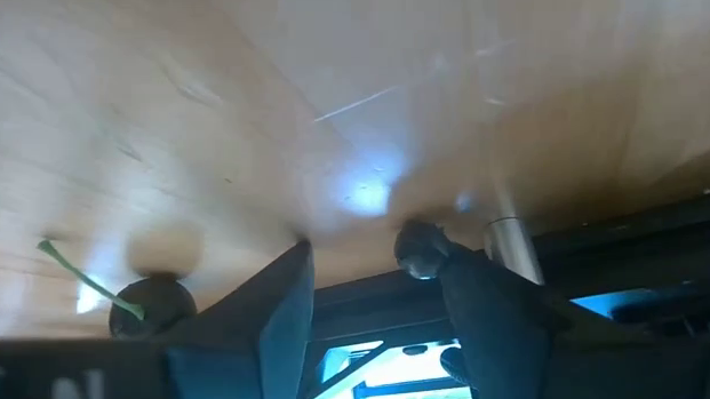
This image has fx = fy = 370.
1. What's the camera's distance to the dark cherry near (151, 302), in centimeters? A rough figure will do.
11 centimeters
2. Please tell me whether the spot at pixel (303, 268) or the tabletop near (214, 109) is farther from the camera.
The spot at pixel (303, 268)
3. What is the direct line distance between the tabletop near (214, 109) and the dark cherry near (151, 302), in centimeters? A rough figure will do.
8 centimeters
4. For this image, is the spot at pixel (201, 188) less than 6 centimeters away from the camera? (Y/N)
N
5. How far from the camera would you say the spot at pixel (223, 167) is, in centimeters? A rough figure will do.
7 centimeters
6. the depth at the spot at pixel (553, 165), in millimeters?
81 millimeters
